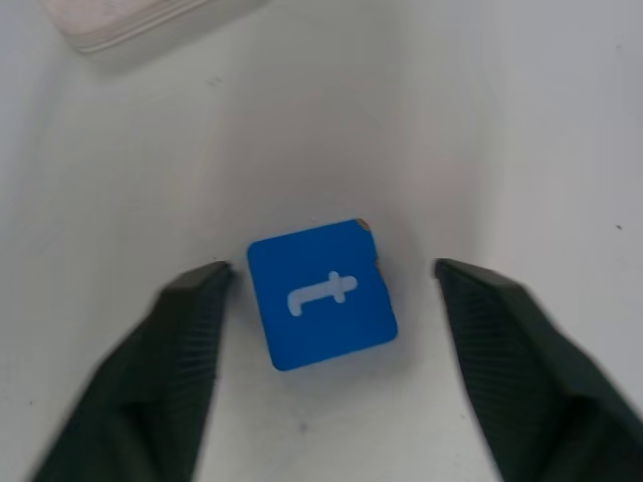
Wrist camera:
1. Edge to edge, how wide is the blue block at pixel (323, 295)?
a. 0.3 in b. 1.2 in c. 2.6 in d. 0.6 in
b
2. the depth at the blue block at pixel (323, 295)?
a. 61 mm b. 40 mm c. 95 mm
c
